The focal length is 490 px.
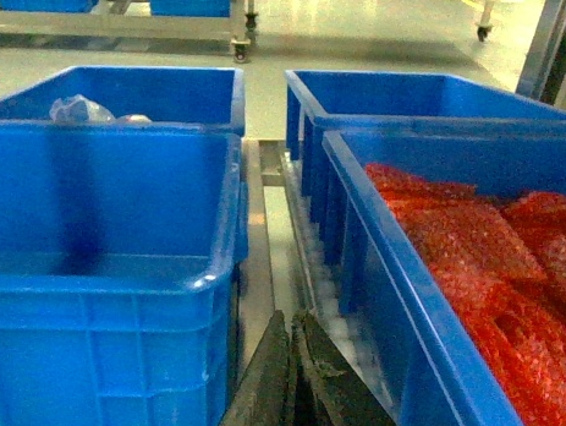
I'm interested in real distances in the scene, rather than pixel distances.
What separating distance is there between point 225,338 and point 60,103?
2.008 feet

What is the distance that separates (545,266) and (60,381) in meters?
0.437

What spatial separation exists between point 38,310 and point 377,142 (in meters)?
0.437

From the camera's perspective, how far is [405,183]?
1.864 feet

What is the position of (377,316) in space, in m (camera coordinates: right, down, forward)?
(0.081, 0.090, 0.433)

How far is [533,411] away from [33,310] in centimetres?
28.5

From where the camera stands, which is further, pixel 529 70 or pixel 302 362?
pixel 529 70

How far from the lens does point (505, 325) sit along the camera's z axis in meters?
0.392

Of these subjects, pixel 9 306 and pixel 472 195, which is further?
pixel 472 195

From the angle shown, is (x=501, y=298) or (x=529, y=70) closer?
(x=501, y=298)

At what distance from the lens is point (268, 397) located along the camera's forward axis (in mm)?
74

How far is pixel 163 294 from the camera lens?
25.7 centimetres

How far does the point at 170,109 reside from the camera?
3.281 ft

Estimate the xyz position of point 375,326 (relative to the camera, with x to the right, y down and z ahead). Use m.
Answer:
(0.081, 0.099, 0.437)

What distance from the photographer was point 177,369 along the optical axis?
28.9 cm

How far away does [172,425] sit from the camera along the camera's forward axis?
308 mm

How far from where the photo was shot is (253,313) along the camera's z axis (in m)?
0.500

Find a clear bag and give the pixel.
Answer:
[81,110]
